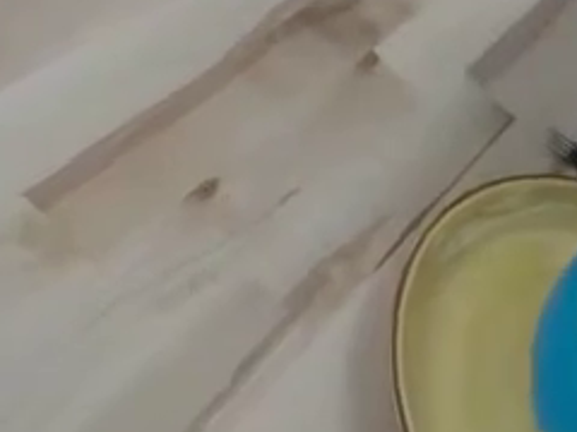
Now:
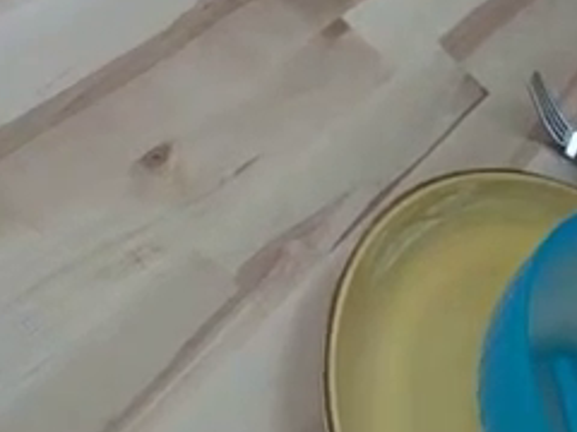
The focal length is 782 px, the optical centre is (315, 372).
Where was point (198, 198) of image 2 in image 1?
[247, 227]
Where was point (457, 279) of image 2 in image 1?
[495, 296]
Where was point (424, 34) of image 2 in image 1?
[452, 64]
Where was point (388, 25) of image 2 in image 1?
[416, 56]
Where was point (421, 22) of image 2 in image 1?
[448, 52]
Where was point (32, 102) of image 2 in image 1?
[90, 142]
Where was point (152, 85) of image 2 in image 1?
[199, 122]
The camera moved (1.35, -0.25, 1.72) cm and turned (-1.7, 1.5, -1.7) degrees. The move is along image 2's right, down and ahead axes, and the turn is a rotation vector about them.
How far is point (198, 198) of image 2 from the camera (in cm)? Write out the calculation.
Match in image 1: (247, 227)
Lens distortion: small
With the camera's turn undone = (247, 227) rotated by (1.7, -1.5, 1.7) degrees = (231, 200)
Parallax in x = 231 − 198 = 33 px
Pixels from centre = 231 − 315 = -84 px
Depth = (focal length × move right − pixels from centre × move ahead) / parallax = (782 × 1.35 − (-84) × 1.72) / 33 = (1055.7 − (-144.48)) / 33 = 1200.18 / 33 = 36.4 cm
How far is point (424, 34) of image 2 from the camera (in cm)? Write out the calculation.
Match in image 1: (452, 64)
Lens distortion: small
With the camera's turn undone = (452, 64) rotated by (1.7, -1.5, 1.7) degrees = (442, 42)
Parallax in x = 442 − 424 = 18 px
Pixels from centre = 442 − 315 = 127 px
Depth = (focal length × move right − pixels from centre × move ahead) / parallax = (782 × 1.35 − 127 × 1.72) / 18 = (1055.7 − 218.44) / 18 = 837.26 / 18 = 46.5 cm
